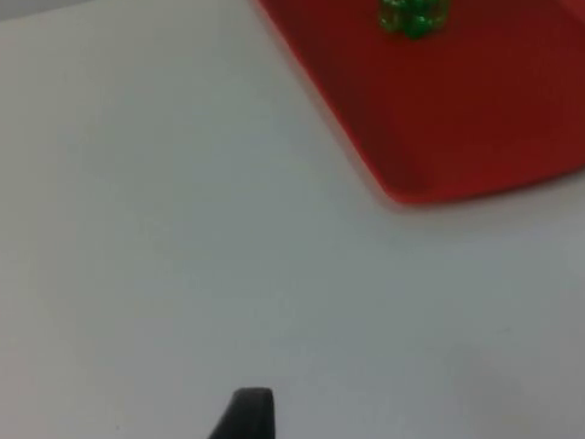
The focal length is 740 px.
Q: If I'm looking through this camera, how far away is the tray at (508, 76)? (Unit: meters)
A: Maybe 0.609 meters.
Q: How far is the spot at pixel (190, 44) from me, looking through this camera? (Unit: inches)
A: Looks like 26.5 inches.
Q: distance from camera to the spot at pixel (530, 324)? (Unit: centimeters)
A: 45.9 centimeters, roughly.
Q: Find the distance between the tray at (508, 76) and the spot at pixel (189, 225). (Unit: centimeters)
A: Looks like 28.8 centimeters.
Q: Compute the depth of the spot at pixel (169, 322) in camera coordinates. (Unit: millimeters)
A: Maybe 478 millimeters.
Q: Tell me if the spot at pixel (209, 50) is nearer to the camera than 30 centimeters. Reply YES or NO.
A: NO
